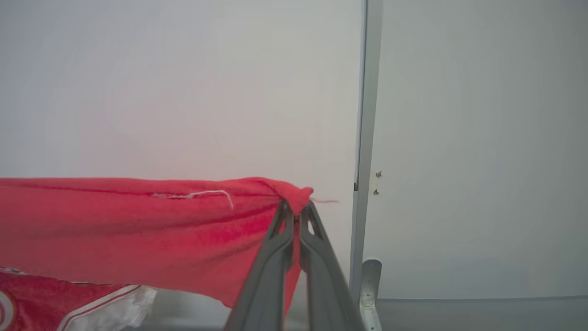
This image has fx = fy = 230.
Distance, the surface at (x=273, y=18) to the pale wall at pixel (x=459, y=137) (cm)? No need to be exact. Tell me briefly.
Around 42 centimetres, point to point.
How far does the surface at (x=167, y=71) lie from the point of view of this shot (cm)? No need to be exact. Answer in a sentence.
The surface at (x=167, y=71) sits about 38 centimetres away.
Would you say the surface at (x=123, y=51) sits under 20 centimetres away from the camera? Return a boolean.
False
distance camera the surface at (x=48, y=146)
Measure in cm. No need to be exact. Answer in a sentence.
The camera is 41 centimetres from the surface at (x=48, y=146).
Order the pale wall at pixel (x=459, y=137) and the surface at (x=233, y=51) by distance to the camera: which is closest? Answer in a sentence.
The surface at (x=233, y=51) is nearer the lens.
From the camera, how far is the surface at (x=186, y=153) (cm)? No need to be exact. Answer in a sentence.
It's roughly 42 centimetres from the lens.
